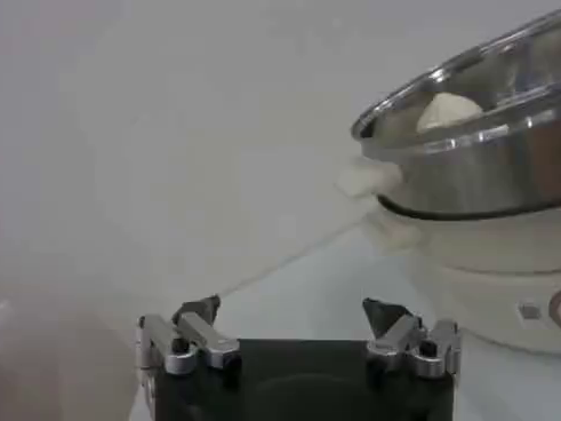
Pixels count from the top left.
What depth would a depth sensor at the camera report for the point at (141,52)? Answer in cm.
About 58.4 centimetres.
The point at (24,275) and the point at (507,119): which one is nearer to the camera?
The point at (507,119) is the nearer one.
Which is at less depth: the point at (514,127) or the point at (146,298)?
The point at (514,127) is the nearer one.
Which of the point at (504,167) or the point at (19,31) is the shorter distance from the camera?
The closer one is the point at (504,167).
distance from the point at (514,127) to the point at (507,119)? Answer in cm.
Straight line: 0.6 centimetres.
